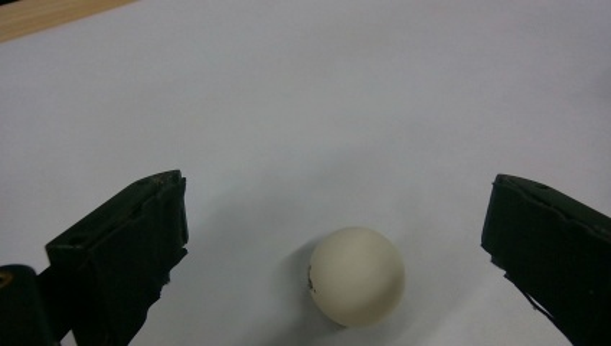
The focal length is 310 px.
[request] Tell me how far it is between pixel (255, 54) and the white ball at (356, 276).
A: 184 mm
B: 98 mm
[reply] A: 184 mm
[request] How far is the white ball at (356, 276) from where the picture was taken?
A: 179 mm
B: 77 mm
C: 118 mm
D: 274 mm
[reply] C: 118 mm
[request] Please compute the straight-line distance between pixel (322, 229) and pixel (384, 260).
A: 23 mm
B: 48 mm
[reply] B: 48 mm
